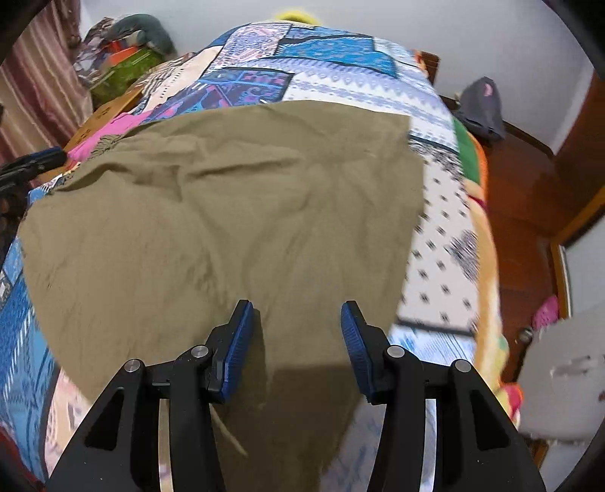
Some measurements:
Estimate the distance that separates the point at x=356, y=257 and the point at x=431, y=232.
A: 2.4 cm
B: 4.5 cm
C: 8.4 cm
C
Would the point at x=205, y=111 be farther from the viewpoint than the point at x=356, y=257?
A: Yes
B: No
A
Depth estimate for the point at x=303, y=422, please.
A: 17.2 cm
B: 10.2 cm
B
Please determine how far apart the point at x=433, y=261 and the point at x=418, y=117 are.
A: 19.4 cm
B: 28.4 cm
A
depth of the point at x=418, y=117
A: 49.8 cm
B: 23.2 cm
B
